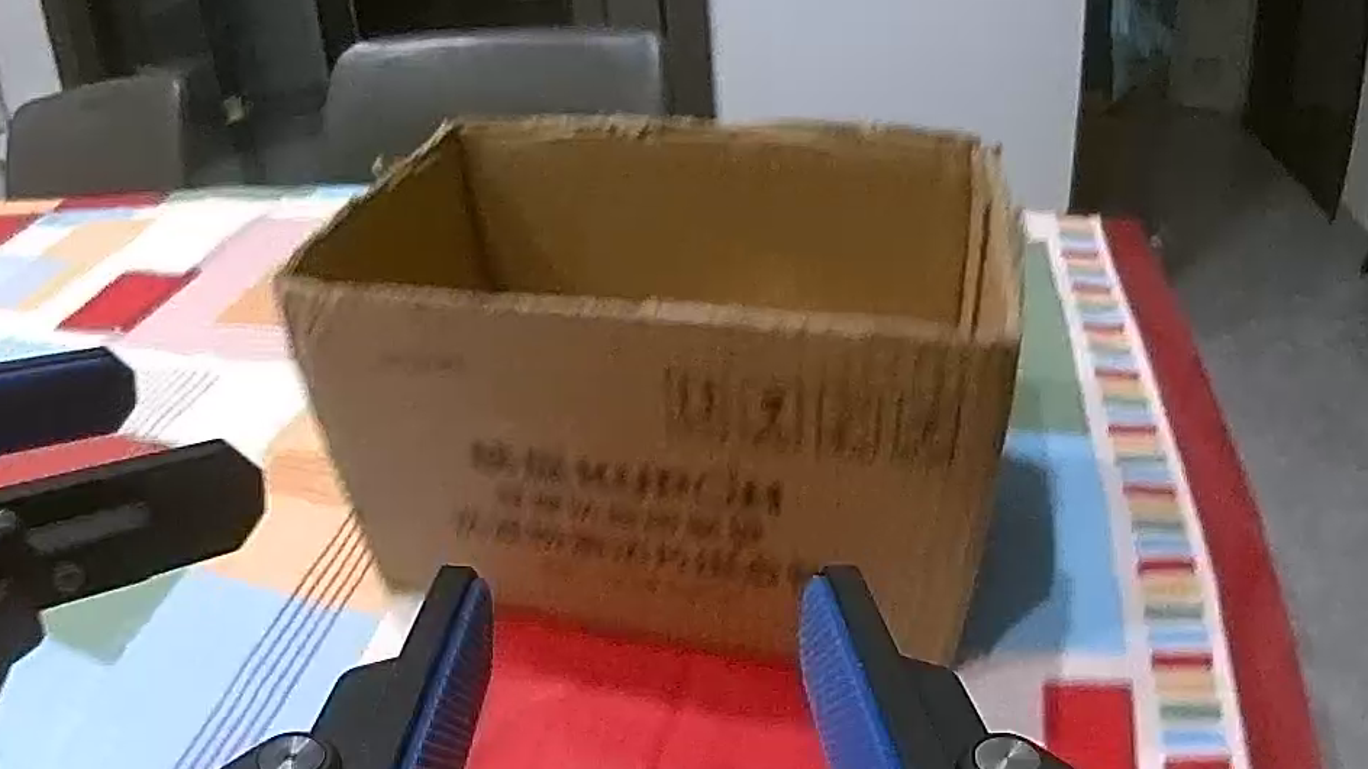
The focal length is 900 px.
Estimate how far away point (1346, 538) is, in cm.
116.9
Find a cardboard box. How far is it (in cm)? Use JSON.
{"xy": [645, 372], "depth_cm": 25.0}
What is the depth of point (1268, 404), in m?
1.484
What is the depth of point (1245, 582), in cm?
30.6
